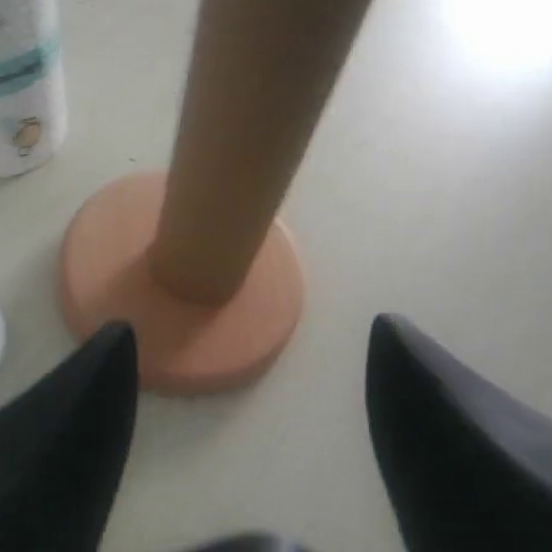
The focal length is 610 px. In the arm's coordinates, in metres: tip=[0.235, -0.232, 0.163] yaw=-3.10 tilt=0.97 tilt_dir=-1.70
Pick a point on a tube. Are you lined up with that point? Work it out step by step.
Tube: pixel (243, 116)
Spot straight below the gripper: (158, 526)
Gap right in the image ≈ 0.002 m
Gap up in the image ≈ 0.098 m
Image right, in the arm's axes = (cos(yaw), sin(yaw)) = (cos(-3.10), sin(-3.10)) = (-0.999, -0.042)
Image up, in the arm's axes = (-sin(yaw), cos(yaw)) = (0.042, -0.999)
Move = gap right * image right + gap up * image up = 0.002 * (-0.999, -0.042) + 0.098 * (0.042, -0.999) = (0.002, -0.098) m
Goal = tip + move = (0.235, -0.232) + (0.002, -0.098) = (0.237, -0.330) m
Length of the move = sqrt(0.002^2 + (-0.098)^2) = 0.098 m
Lined up (within 0.02 m)? 0.098 >= 0.02, so no
